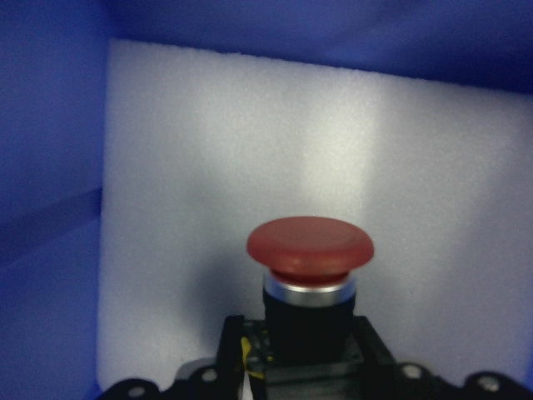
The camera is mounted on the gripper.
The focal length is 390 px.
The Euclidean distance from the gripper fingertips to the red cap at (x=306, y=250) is 0.06 m.
